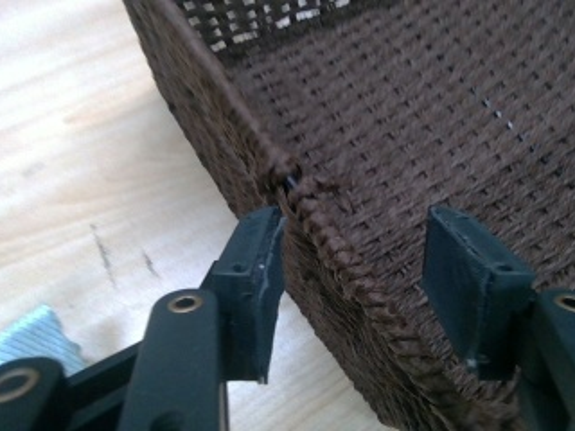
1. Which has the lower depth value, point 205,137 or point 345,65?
point 205,137
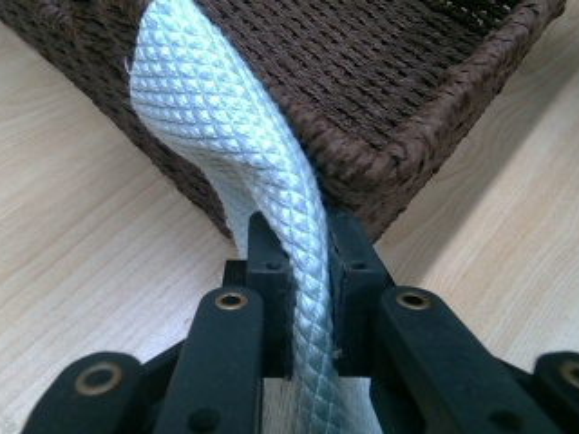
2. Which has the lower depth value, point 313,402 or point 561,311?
point 313,402
